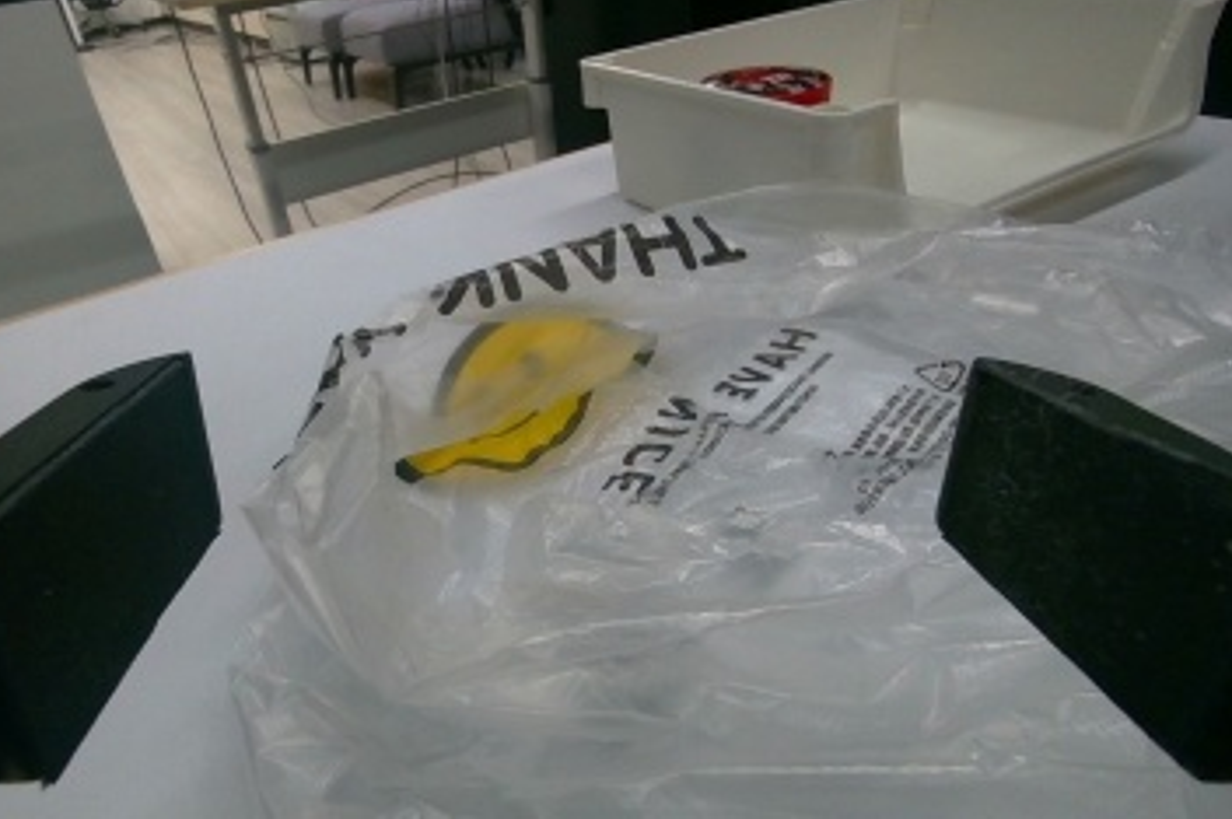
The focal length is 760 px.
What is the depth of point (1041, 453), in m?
0.078
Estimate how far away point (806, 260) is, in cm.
29.8
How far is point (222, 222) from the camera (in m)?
2.366
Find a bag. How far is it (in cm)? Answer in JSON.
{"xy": [694, 505], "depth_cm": 21.4}
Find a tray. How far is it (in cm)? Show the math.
Position in the image: (1048, 64)
Edges: (582, 92), (1198, 103)
Span in the image = √((1198 - 582)² + (103 - 92)²) = 616 px
Real span ≈ 35.4 cm
Depth = focal length × real span / span in the image = 760 × 35.4 / 616 = 43.7 cm
